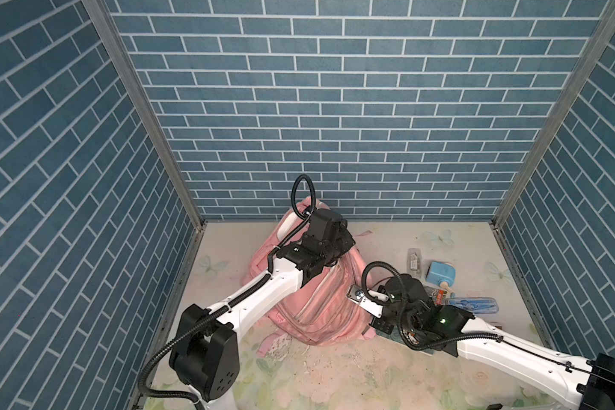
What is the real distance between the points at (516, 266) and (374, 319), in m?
0.755
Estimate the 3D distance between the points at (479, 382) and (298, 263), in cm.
62.6
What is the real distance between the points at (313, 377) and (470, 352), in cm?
47.0
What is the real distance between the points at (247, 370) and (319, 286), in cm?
30.4
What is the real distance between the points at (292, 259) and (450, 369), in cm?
57.5
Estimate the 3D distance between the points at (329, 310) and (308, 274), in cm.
27.1
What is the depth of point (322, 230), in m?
0.641
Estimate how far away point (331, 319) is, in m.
0.853
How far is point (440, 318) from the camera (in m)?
0.582
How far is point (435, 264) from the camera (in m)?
1.045
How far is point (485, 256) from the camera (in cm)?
113.8
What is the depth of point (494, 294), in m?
1.042
